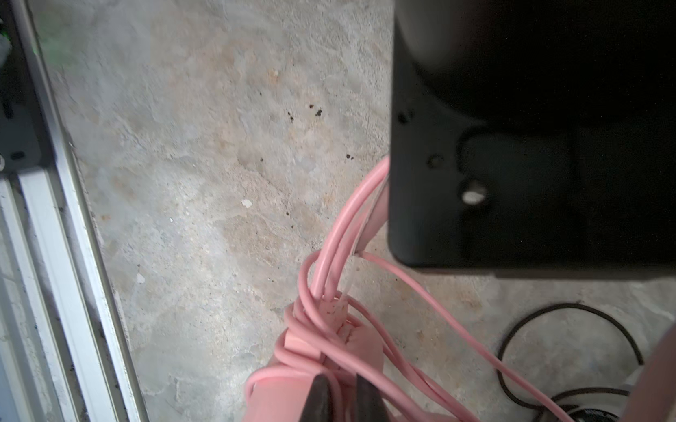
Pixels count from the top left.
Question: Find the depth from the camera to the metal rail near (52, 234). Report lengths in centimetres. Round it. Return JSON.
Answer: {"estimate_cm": 24}

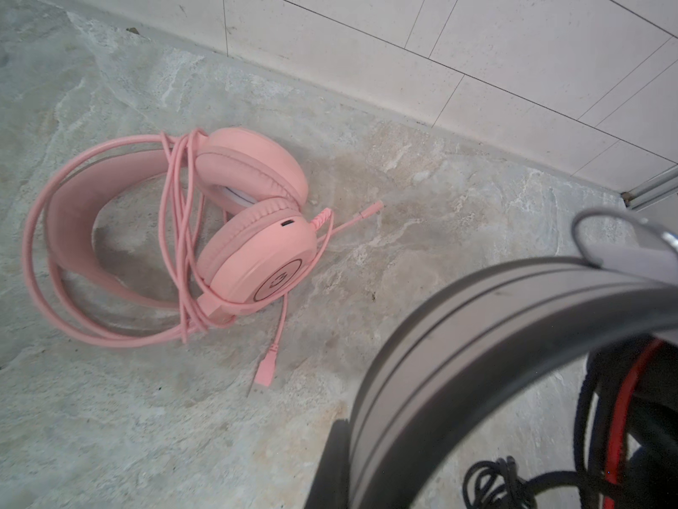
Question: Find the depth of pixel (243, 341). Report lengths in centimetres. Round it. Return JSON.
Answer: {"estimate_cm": 27}

